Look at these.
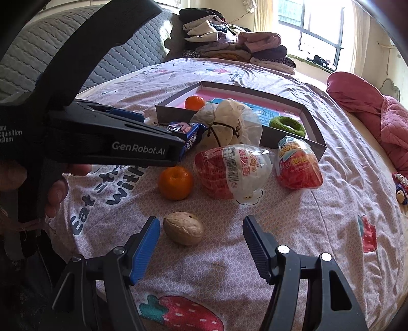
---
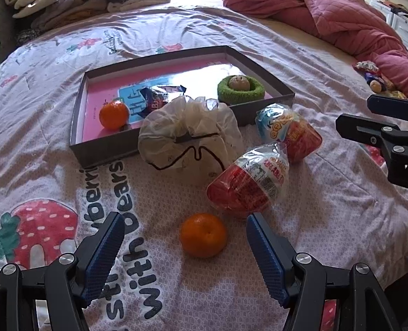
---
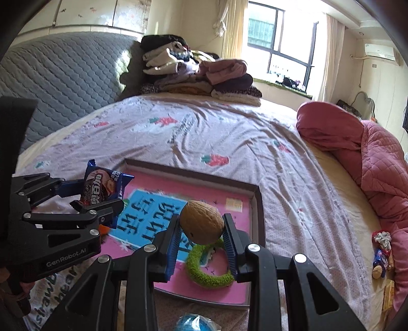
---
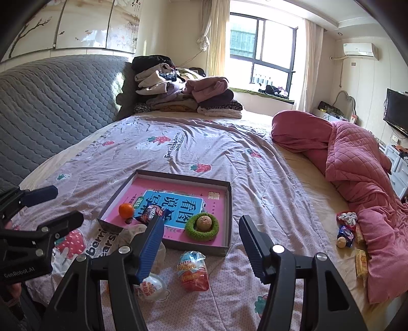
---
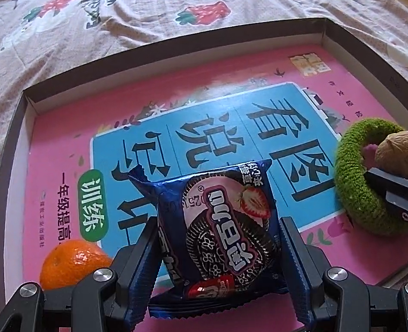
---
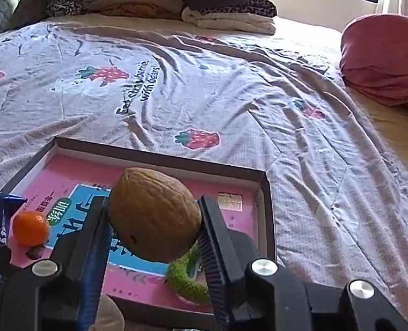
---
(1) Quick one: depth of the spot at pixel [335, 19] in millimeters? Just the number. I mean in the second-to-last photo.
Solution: 272
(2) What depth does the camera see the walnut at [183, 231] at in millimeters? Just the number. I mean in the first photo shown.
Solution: 119
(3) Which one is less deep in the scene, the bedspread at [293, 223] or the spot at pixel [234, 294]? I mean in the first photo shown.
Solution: spot at pixel [234, 294]
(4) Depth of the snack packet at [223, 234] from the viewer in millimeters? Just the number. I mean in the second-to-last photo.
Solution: 101
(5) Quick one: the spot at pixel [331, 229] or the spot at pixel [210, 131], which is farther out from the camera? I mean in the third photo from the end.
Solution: spot at pixel [210, 131]
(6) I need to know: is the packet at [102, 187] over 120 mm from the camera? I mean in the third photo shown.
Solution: Yes.
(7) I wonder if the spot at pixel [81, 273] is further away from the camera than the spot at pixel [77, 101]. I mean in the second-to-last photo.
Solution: No.
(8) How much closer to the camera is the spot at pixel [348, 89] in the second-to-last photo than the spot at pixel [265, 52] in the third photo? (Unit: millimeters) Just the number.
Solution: 2023
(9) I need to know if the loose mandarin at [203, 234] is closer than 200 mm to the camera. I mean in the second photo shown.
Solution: Yes.
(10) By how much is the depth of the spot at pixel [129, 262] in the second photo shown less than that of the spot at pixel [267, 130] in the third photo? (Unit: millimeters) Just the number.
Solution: 412
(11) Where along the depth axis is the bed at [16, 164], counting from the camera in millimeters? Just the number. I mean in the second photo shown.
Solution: 219
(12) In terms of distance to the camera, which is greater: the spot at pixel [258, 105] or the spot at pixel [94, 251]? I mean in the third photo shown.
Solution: spot at pixel [258, 105]
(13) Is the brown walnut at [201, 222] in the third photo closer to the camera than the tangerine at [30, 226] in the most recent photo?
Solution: Yes.
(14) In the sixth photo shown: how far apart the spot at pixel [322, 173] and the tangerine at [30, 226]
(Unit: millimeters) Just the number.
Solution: 411
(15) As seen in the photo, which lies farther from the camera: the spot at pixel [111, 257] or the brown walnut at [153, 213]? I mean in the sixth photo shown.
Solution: spot at pixel [111, 257]
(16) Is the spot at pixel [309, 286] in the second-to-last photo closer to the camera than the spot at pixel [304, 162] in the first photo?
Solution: Yes.
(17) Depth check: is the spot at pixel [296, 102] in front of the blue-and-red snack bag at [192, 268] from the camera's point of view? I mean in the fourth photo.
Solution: No.
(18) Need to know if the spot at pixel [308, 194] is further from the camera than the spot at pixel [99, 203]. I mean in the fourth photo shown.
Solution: Yes.
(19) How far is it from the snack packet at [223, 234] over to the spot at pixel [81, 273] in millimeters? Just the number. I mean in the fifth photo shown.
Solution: 66
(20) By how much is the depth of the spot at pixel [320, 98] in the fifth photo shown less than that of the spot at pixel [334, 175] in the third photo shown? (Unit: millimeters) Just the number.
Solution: 234
